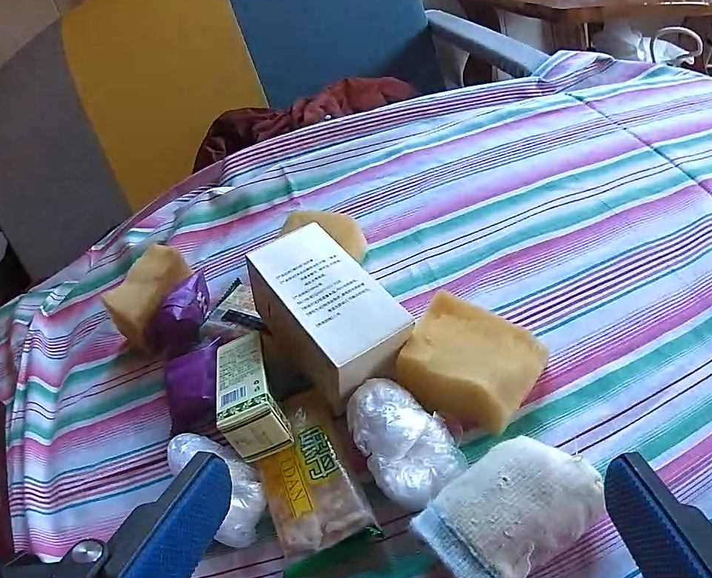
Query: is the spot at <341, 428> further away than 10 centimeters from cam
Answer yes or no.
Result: Yes
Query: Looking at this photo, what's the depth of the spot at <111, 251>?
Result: About 46.4 centimeters
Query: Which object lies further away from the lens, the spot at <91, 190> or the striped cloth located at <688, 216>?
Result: The spot at <91, 190>
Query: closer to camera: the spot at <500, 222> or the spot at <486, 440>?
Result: The spot at <486, 440>
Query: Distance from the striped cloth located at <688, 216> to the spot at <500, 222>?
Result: About 15.5 centimeters
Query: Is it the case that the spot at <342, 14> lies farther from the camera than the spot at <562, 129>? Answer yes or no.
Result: Yes
